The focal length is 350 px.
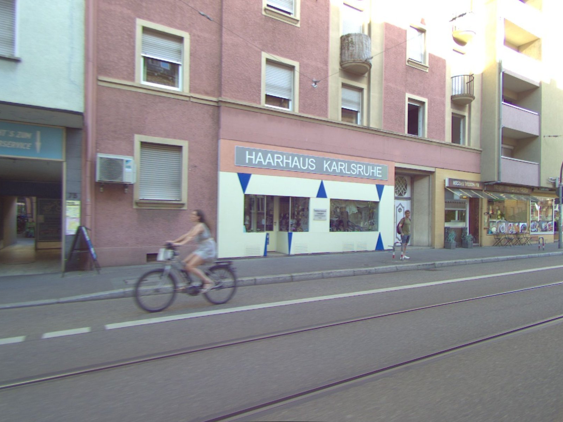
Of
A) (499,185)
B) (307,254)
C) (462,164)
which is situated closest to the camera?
(307,254)

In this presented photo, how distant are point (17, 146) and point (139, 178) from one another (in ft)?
9.41

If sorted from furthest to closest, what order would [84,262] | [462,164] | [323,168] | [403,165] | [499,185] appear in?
[499,185]
[462,164]
[403,165]
[323,168]
[84,262]

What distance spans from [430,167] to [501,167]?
16.4 ft

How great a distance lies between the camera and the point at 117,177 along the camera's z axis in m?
9.24

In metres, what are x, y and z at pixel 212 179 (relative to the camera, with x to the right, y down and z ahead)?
(-2.20, -0.97, 11.08)

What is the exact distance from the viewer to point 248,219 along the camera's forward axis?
31.2 meters

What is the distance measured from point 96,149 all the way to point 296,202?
24.2 meters

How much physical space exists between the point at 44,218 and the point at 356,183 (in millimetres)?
13177

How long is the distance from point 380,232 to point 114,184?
10293mm

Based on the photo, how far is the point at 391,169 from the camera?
15.0m

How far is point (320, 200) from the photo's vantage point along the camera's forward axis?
42.9 feet

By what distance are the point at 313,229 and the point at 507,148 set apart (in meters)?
16.2

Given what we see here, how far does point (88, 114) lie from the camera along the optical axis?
918 cm

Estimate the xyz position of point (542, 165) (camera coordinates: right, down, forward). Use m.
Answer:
(15.52, -2.60, 20.38)

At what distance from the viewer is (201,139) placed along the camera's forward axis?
1091 centimetres

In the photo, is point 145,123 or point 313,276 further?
point 145,123

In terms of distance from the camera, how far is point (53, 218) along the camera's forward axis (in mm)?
14992

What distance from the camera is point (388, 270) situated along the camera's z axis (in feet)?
33.8

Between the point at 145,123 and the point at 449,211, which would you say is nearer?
the point at 145,123

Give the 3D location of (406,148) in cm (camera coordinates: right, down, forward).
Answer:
(563, -268, 1549)

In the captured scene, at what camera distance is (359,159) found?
14036 millimetres

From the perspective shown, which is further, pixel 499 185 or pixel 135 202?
pixel 499 185
